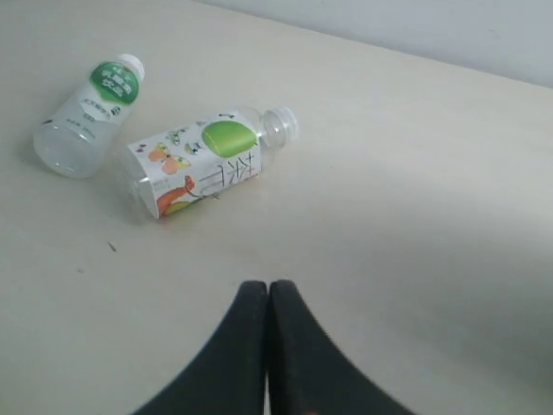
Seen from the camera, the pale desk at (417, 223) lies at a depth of 0.436 m.
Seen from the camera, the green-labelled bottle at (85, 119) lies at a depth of 0.446 m.
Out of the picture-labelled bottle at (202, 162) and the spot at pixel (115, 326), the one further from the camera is the picture-labelled bottle at (202, 162).
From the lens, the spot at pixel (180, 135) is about 0.419 m away.
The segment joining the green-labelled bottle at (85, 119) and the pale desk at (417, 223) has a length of 0.332 m.
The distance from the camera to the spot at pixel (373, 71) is 0.636 m.
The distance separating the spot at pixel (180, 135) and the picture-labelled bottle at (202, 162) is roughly 0.035 m.
